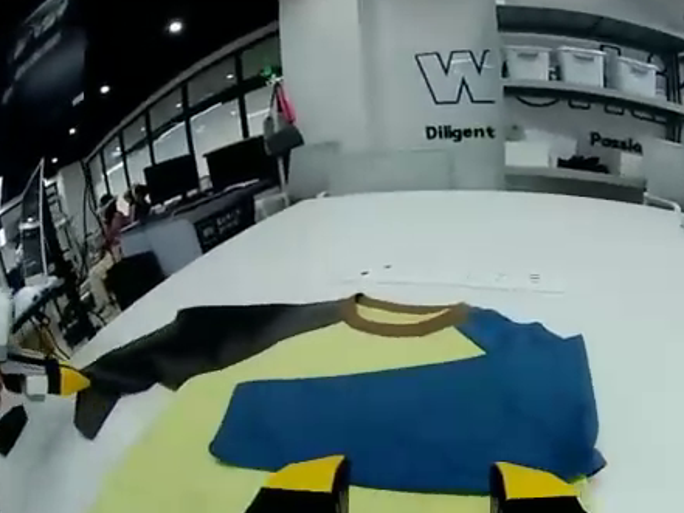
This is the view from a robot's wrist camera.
Which would the camera see as farther away: the point at [359, 254] or the point at [335, 301]? Tell me briefly.
=> The more distant is the point at [359, 254].
The point at [366, 180]: more than 300cm from the lens or not?
=> No.
Tell me the distance from the viewpoint to the point at [537, 340]. Tell me briefly.
=> It's roughly 24.3cm from the lens.
Between the point at [537, 340] and the point at [359, 254], what's the distance? Tell me briefly.
=> That's roughly 33.6cm.
Are the camera and the point at [191, 495] separated by more than 10cm?
=> Yes.
distance camera the point at [675, 459]
Tell me briefly.
=> Looks like 9.5cm.
Estimate depth: the point at [191, 302]. Tell me briefly.
=> Roughly 50.2cm.
Please give distance of the point at [335, 301] from the point at [191, 495]. Tell me briefly.
=> ~26.9cm
